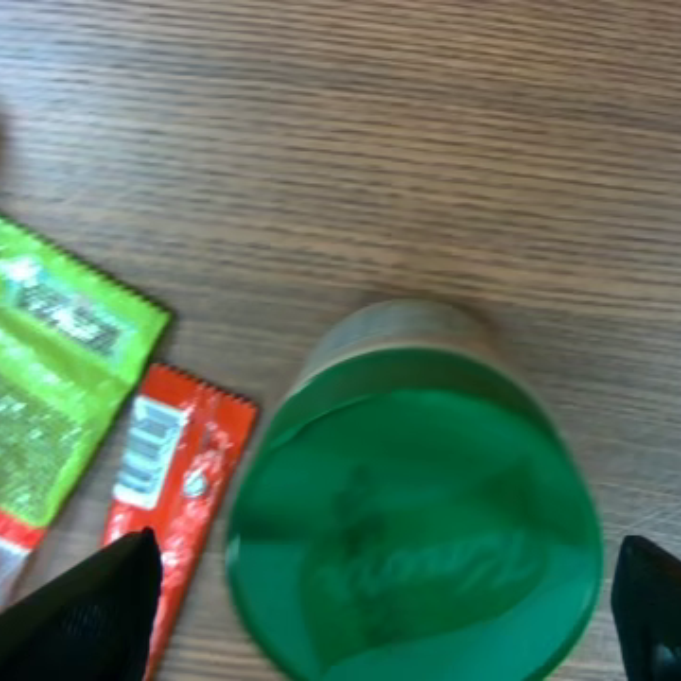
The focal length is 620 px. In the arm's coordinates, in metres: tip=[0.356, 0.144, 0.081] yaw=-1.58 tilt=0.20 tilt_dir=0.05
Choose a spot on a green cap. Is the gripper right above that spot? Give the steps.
Green cap: at (415, 536)
Going straight down, the gripper lands at: (385, 536)
Offset right in the picture ≈ 0.005 m
Offset up in the picture ≈ 0.000 m
Picture right, in the arm's axes = (cos(yaw), sin(yaw)) = (cos(-1.58), sin(-1.58)) = (-0.009, -1.000)
Picture up, in the arm's axes = (-sin(yaw), cos(yaw)) = (1.000, -0.009)
Move = offset right × picture right + offset up × picture up = 0.005 × (-0.009, -1.000) + 0.000 × (1.000, -0.009) = (0.000, -0.005) m
New position = tip + move = (0.356, 0.144) + (0.000, -0.005) = (0.356, 0.139) m
Length of the move = √(0.000² + (-0.005)²) = 0.005 m
Lined up (within 0.02 m)? 0.005 < 0.02, so yes
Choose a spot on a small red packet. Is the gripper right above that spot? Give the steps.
Small red packet: at (192, 419)
Going straight down, the gripper lands at: (385, 536)
Offset right in the picture ≈ -0.059 m
Offset up in the picture ≈ -0.010 m (as if seen from straight overhead; perspective puts the point's pixel above the landing spot)
Picture right, in the arm's axes = (cos(yaw), sin(yaw)) = (cos(-1.58), sin(-1.58)) = (-0.009, -1.000)
Picture up, in the arm's axes = (-sin(yaw), cos(yaw)) = (1.000, -0.009)
Move = offset right × picture right + offset up × picture up = -0.059 × (-0.009, -1.000) + (-0.010) × (1.000, -0.009) = (-0.009, 0.059) m
New position = tip + move = (0.356, 0.144) + (-0.009, 0.059) = (0.347, 0.203) m
Length of the move = √((-0.009)² + 0.059²) = 0.060 m
Lined up (within 0.02 m)? 0.060 ≥ 0.02, so no
